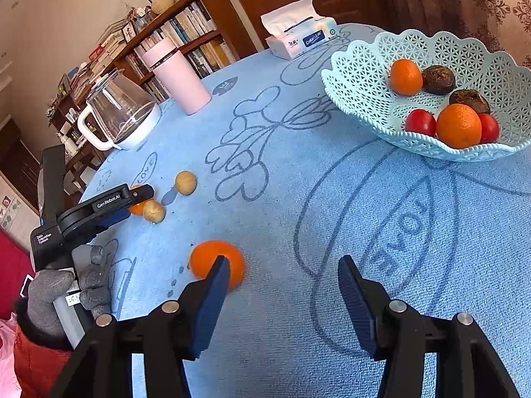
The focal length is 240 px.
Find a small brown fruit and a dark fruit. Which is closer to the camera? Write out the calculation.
Small brown fruit: pixel (186, 180), depth ≈ 25.0 cm
Dark fruit: pixel (438, 78), depth ≈ 18.1 cm
Depths: 18.1 < 25.0
Closer to the camera: dark fruit
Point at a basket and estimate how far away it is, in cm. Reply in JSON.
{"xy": [356, 85], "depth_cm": 21.1}
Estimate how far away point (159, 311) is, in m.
0.070
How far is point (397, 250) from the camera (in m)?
0.133
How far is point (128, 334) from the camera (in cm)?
6.1
